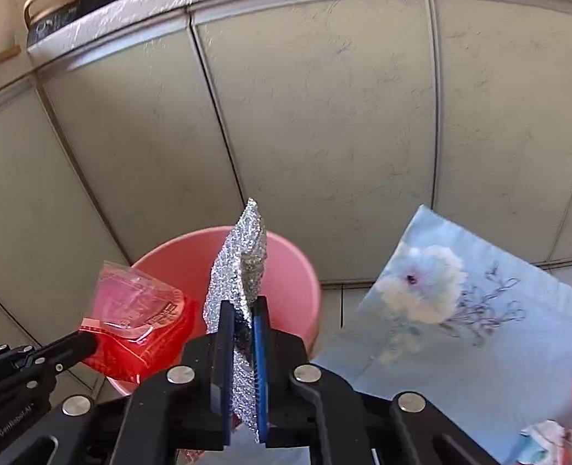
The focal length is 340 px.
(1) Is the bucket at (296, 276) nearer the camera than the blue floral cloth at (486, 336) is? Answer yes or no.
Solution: No
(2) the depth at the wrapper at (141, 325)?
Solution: Roughly 215 millimetres
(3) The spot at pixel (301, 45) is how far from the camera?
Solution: Roughly 486 millimetres
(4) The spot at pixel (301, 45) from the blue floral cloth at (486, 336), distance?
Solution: Roughly 479 millimetres
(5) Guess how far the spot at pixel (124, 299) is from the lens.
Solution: Roughly 223 millimetres
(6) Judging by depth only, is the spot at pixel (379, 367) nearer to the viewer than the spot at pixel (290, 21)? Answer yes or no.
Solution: Yes
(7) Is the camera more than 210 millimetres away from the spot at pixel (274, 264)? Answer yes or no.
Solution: Yes
